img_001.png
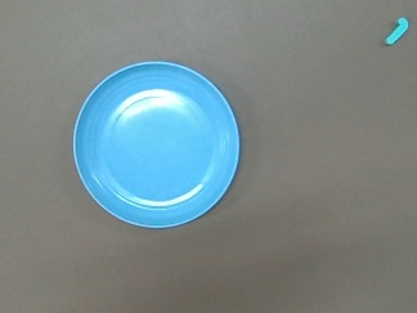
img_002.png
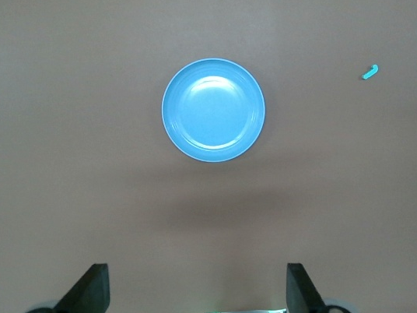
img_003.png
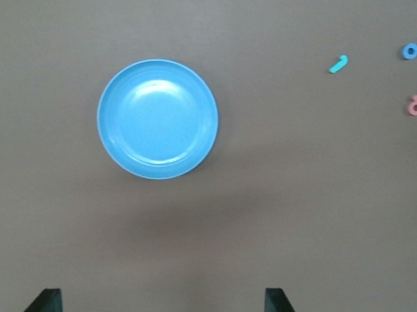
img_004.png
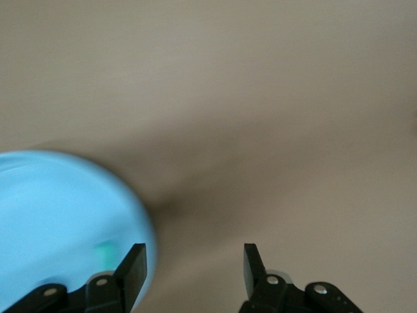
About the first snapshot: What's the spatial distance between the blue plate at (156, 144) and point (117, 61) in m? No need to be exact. 0.11 m
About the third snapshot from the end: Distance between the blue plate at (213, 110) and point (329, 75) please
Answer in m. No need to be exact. 0.24 m
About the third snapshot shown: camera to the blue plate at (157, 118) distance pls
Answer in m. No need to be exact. 0.58 m
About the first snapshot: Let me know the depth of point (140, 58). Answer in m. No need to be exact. 0.60 m
